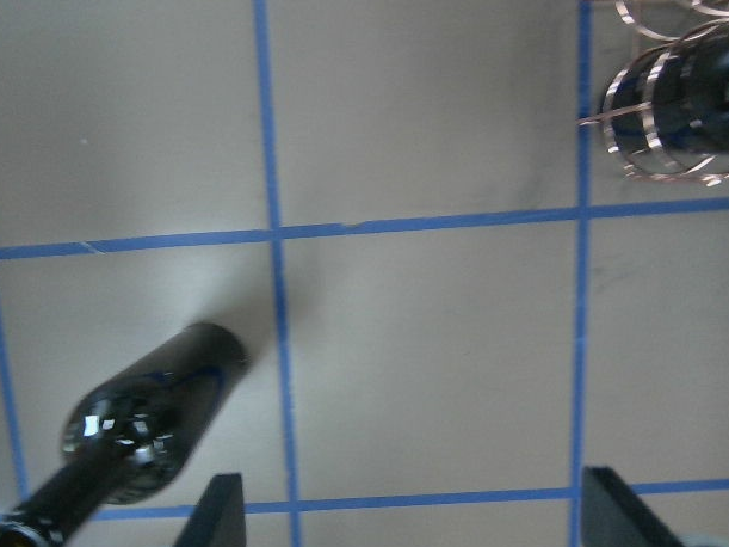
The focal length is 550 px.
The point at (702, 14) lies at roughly 0.412 m from the camera.
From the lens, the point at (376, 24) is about 0.420 m away.
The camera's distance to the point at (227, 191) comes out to 0.444 m.
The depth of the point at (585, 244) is 0.443 m.
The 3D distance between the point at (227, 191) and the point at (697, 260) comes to 0.381 m.
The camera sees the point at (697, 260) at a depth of 0.443 m.
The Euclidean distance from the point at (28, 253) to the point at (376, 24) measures 0.336 m.
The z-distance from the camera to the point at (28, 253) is 0.457 m.
